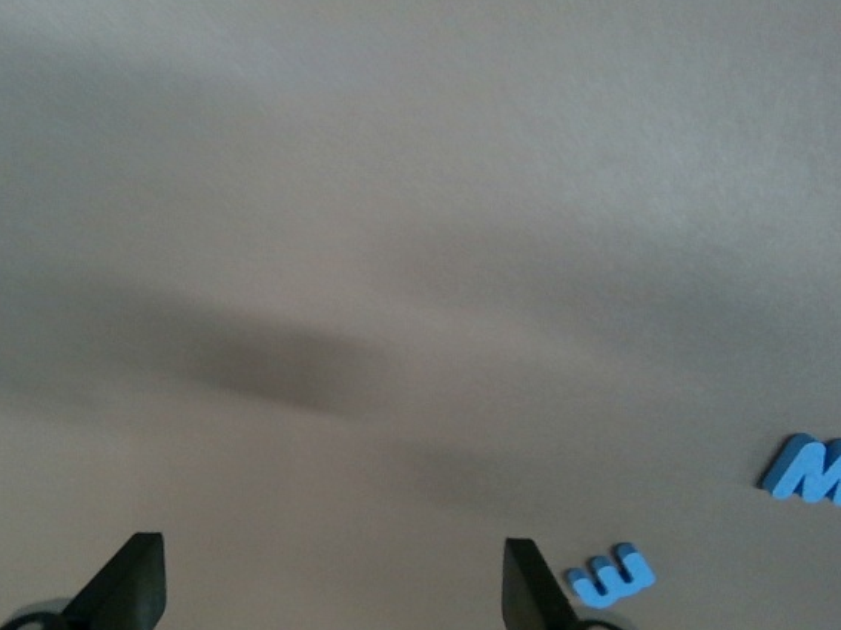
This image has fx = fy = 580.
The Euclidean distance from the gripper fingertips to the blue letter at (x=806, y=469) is 9 inches.
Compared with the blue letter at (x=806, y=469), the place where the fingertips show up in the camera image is lower.
